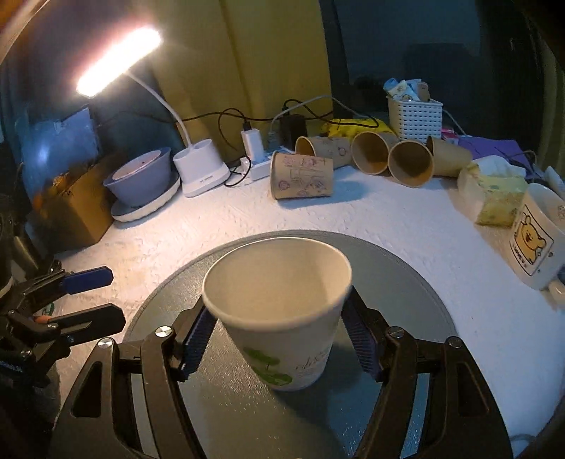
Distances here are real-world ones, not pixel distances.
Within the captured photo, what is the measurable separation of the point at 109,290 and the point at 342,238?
31.7 centimetres

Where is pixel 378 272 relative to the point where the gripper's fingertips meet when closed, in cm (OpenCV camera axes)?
(9.2, 0.3, 5.7)

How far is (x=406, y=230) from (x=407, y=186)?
0.341ft

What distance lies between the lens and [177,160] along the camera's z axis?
0.386 metres

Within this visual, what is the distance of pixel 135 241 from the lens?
0.310 m

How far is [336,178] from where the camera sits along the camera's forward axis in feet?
1.117

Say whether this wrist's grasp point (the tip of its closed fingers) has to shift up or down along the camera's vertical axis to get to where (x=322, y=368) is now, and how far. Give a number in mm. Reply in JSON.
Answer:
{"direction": "down", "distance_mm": 52}

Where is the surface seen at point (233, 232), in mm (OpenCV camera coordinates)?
(-60, 3, 281)

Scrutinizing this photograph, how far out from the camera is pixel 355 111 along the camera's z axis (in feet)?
1.408

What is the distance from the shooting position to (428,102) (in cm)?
27.7

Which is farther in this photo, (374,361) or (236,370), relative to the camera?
(236,370)

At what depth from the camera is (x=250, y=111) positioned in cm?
38.4

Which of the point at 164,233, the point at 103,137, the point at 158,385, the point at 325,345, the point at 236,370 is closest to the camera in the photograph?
the point at 158,385

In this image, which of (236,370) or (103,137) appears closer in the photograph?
(236,370)

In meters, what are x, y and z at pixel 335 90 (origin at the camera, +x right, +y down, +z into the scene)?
(0.123, -0.308, 0.395)

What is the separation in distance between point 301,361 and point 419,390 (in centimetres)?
10.1

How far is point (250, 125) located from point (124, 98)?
12.68 inches

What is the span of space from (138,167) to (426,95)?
0.617m

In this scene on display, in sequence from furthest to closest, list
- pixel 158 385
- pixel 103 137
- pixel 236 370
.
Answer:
pixel 103 137, pixel 236 370, pixel 158 385

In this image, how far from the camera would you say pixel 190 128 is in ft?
1.255

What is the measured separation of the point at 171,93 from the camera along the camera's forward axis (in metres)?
0.315

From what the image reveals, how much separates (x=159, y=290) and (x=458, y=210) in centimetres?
39.5

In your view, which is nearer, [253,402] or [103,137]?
[253,402]

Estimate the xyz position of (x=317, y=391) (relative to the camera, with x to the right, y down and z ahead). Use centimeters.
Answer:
(2.6, 11.1, 11.9)

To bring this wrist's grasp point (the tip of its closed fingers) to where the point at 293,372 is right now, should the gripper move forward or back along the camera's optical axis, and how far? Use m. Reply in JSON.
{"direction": "back", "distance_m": 0.032}

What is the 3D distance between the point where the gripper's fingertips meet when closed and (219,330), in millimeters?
85

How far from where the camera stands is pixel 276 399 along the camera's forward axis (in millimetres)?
119
